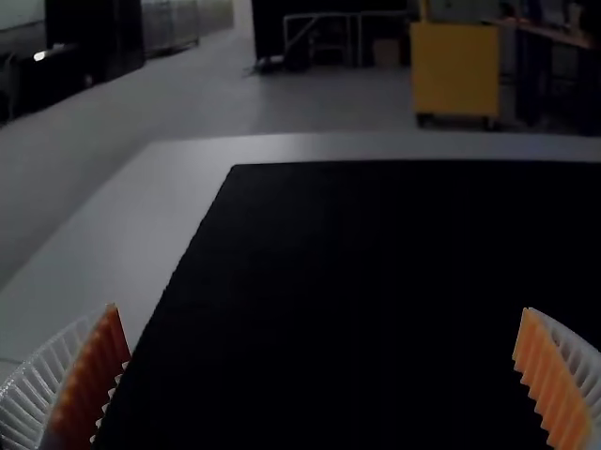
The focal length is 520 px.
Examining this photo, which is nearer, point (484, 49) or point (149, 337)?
point (149, 337)

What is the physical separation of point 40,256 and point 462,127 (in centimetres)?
384.2

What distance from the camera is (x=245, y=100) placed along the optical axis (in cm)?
528.7

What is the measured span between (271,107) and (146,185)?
4.196 m

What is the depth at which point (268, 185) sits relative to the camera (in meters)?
0.808

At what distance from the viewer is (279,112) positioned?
15.641 ft

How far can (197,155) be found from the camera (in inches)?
41.14

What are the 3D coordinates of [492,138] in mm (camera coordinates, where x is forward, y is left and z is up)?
(1075, -372, 212)

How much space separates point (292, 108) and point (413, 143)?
3.969 metres

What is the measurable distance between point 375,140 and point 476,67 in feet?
9.926

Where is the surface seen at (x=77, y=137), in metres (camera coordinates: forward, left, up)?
(4.577, 2.471, 0.974)

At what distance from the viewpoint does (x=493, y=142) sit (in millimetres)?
1045

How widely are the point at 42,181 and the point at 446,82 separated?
3307 millimetres

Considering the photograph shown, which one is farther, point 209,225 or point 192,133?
point 192,133

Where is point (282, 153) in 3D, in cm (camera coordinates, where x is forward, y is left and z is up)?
(102.1, 8.3, 16.1)

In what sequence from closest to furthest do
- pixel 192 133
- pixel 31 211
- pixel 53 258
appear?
pixel 53 258 → pixel 31 211 → pixel 192 133

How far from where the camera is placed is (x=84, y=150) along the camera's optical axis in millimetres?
4155

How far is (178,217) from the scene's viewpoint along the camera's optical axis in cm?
75.6

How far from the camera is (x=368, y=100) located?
198.59 inches

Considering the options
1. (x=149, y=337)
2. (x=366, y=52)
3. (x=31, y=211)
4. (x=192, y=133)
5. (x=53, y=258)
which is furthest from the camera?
(x=366, y=52)

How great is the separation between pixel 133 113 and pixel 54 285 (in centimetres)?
511.3

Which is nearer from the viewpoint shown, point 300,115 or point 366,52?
point 300,115

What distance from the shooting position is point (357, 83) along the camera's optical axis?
19.290ft
